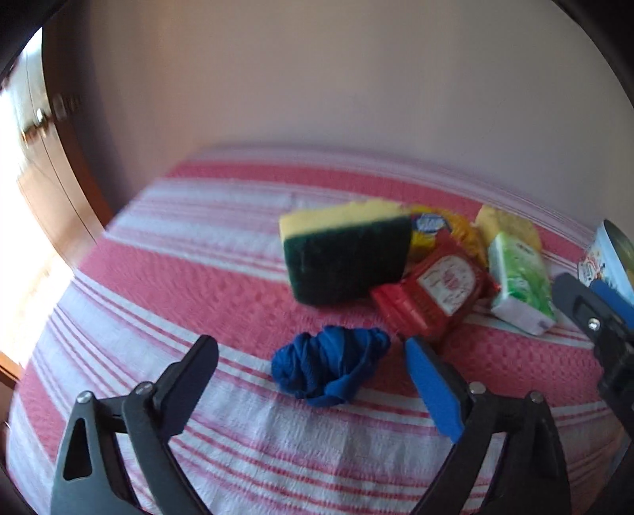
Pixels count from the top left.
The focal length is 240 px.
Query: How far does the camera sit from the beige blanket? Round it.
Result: not visible
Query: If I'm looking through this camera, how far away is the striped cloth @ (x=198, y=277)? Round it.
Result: 16cm
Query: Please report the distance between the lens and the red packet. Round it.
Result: 11cm
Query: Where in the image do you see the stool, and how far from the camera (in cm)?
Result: not in view
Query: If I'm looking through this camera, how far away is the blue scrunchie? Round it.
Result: 9cm
